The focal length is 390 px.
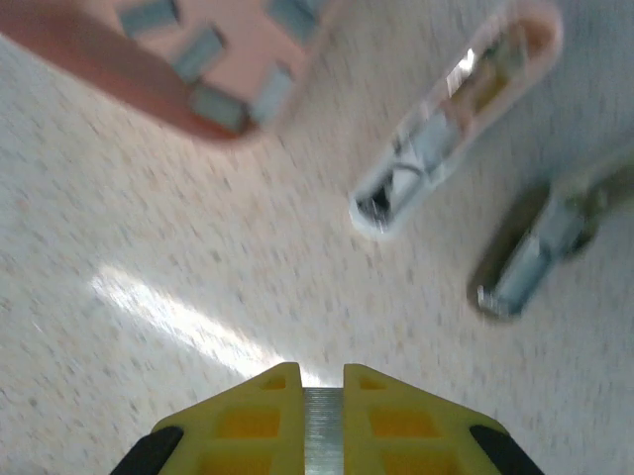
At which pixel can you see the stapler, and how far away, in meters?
(451, 123), 0.160 meters

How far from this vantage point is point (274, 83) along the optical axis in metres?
0.186

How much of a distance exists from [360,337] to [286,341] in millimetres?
38

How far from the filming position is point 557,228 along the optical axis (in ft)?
0.530

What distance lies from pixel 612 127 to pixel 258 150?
0.547 ft

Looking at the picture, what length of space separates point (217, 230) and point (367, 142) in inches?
3.41

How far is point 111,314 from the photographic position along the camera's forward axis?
20.7 cm

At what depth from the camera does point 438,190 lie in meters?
0.187

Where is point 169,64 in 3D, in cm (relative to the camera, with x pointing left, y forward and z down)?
(7.3, 18.8, -8.7)

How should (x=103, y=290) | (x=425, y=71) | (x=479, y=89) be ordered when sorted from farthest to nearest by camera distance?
(x=103, y=290), (x=425, y=71), (x=479, y=89)

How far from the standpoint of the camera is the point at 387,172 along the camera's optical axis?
17.4 centimetres

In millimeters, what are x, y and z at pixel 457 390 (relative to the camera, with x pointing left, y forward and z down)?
(-71, 196, 76)

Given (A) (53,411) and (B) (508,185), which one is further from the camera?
(A) (53,411)

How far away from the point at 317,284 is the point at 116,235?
0.109m

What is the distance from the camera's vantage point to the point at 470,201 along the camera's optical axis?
186 mm

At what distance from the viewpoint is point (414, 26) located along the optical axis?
18.0 cm

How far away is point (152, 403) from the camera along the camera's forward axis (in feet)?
0.691

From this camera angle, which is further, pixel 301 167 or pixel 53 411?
pixel 53 411
